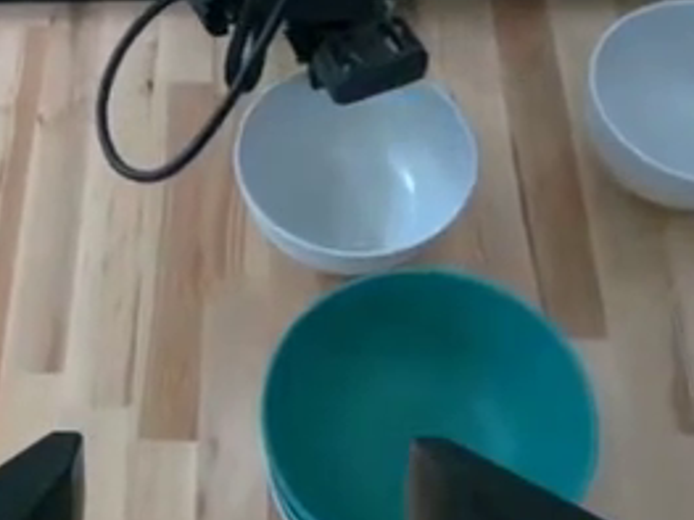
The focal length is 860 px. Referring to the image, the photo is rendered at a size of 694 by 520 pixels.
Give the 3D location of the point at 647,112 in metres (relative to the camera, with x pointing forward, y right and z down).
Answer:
(0.656, 0.205, -0.101)

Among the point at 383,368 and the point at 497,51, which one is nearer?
the point at 383,368

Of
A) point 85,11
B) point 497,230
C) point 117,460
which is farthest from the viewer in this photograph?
point 85,11

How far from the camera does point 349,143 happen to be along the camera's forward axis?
61.7cm

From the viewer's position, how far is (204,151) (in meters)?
0.65

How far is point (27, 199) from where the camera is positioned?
61.2cm

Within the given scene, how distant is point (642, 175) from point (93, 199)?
14.65 inches

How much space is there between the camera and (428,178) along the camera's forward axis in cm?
59.5

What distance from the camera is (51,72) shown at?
2.208 ft

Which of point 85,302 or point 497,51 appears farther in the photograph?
point 497,51

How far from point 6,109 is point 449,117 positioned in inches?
13.35

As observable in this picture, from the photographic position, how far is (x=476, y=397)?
1.558 ft

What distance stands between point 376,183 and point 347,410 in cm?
20.5

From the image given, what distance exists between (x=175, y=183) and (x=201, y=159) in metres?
0.03

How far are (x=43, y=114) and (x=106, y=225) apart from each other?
0.12 meters

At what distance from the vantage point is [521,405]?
1.513 ft

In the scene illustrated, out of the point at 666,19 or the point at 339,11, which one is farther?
the point at 666,19

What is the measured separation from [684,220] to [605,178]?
6.0 centimetres

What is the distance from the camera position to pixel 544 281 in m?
0.62

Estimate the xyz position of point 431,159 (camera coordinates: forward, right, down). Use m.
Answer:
(0.597, 0.053, -0.066)

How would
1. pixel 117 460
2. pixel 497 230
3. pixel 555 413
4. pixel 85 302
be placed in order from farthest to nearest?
pixel 497 230, pixel 85 302, pixel 117 460, pixel 555 413

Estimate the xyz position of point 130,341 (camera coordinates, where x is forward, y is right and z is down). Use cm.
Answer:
(56.2, -14.6, 5.5)

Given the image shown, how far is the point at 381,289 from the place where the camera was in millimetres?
448
